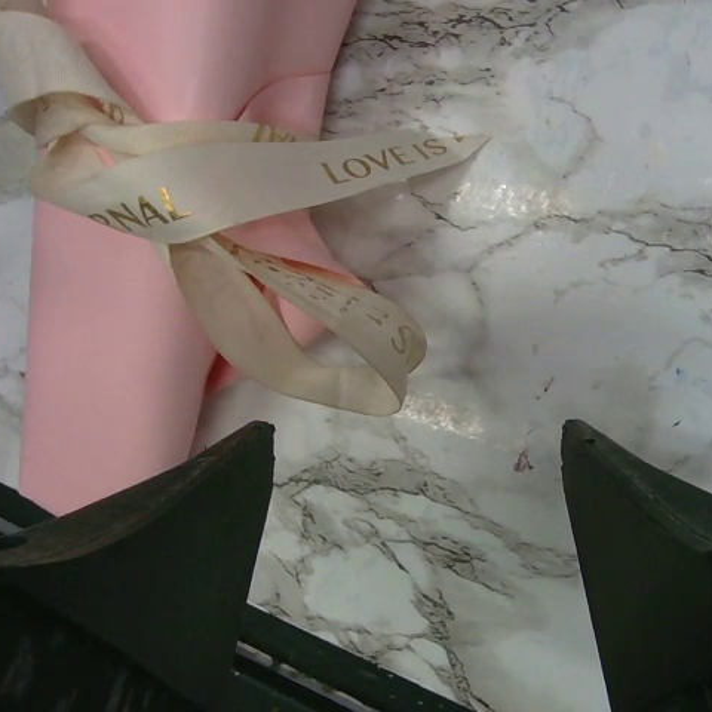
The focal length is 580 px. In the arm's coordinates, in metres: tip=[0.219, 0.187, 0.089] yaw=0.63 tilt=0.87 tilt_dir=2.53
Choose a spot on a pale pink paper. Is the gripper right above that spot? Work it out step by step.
Pale pink paper: pixel (119, 356)
Going straight down, the gripper lands at: (492, 399)
Offset right in the picture: about -0.121 m
Offset up in the picture: about 0.018 m
Picture right, in the arm's axes = (cos(yaw), sin(yaw)) = (cos(0.63), sin(0.63)) = (0.808, 0.589)
Picture up, in the arm's axes = (-sin(yaw), cos(yaw)) = (-0.589, 0.808)
Move = offset right * picture right + offset up * picture up = -0.121 * (0.808, 0.589) + 0.018 * (-0.589, 0.808) = (-0.108, -0.057) m
Target = tip + move = (0.219, 0.187) + (-0.108, -0.057) = (0.111, 0.130) m
Distance to move = sqrt((-0.108)^2 + (-0.057)^2) = 0.122 m
Lined up (within 0.02 m)? 0.122 >= 0.02, so no
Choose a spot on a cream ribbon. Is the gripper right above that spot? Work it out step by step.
Cream ribbon: pixel (183, 181)
Going straight down, the gripper lands at: (492, 399)
Offset right in the picture: about -0.064 m
Offset up in the picture: about 0.068 m
Picture right, in the arm's axes = (cos(yaw), sin(yaw)) = (cos(0.63), sin(0.63)) = (0.808, 0.589)
Picture up, in the arm's axes = (-sin(yaw), cos(yaw)) = (-0.589, 0.808)
Move = offset right * picture right + offset up * picture up = -0.064 * (0.808, 0.589) + 0.068 * (-0.589, 0.808) = (-0.092, 0.017) m
Target = tip + move = (0.219, 0.187) + (-0.092, 0.017) = (0.127, 0.204) m
Distance to move = sqrt((-0.092)^2 + 0.017^2) = 0.094 m
Lined up (within 0.02 m)? 0.094 >= 0.02, so no
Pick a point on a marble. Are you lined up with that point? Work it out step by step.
Marble: pixel (663, 263)
Going straight down, the gripper lands at: (492, 399)
Offset right in the picture: about 0.060 m
Offset up in the picture: about 0.048 m
Picture right, in the arm's axes = (cos(yaw), sin(yaw)) = (cos(0.63), sin(0.63)) = (0.808, 0.589)
Picture up, in the arm's axes = (-sin(yaw), cos(yaw)) = (-0.589, 0.808)
Move = offset right * picture right + offset up * picture up = 0.060 * (0.808, 0.589) + 0.048 * (-0.589, 0.808) = (0.020, 0.074) m
Target = tip + move = (0.219, 0.187) + (0.020, 0.074) = (0.239, 0.261) m
Distance to move = sqrt(0.020^2 + 0.074^2) = 0.077 m
Lined up (within 0.02 m)? 0.077 >= 0.02, so no
